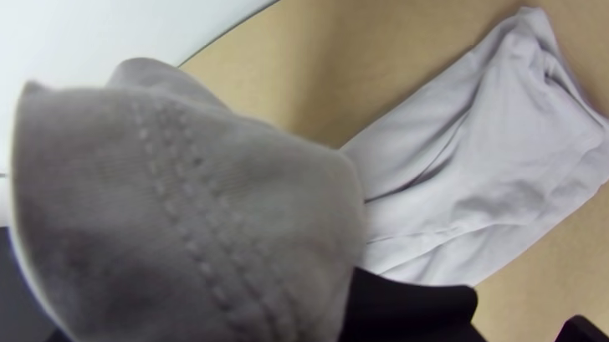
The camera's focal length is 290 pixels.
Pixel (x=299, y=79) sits three hundred six millimetres from the camera.
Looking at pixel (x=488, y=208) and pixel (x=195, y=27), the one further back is pixel (x=195, y=27).
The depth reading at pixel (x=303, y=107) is three hundred four millimetres.
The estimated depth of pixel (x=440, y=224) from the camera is two hundred fifty millimetres.
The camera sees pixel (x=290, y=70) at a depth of three hundred nine millimetres.
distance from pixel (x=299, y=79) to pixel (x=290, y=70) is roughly sixteen millimetres
